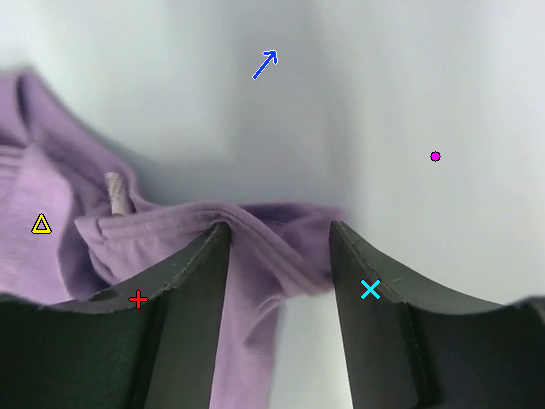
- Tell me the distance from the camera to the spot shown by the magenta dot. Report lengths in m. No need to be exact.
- Around 0.15m
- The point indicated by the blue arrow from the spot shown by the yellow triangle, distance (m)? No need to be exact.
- Around 0.13m
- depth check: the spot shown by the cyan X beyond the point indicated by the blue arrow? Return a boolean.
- False
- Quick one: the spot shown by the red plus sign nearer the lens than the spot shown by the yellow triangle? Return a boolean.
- True
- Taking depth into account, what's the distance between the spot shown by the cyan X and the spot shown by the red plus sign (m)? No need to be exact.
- Around 0.05m
